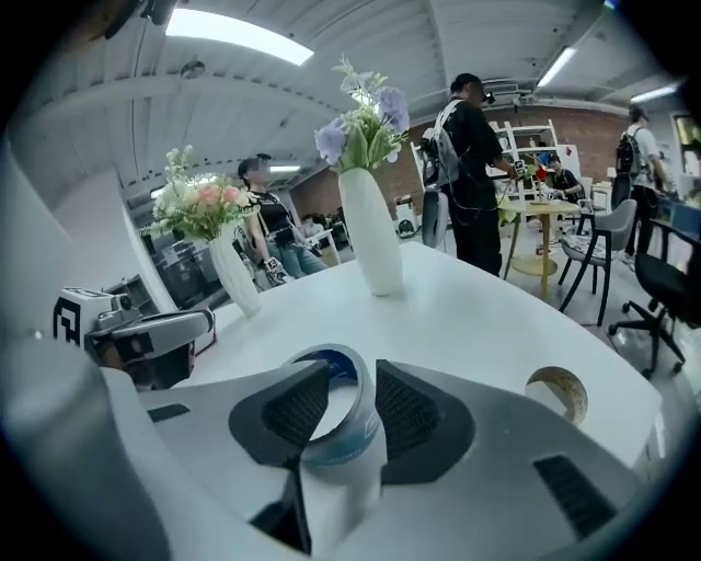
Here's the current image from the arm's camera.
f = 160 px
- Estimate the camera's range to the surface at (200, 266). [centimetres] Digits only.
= 335.8
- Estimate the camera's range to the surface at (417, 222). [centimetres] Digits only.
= 370.4
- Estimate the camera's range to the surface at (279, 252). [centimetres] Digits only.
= 108.5
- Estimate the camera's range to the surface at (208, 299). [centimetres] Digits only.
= 341.2
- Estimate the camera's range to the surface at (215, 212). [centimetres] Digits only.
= 28.3
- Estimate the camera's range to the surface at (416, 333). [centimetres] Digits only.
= 18.3
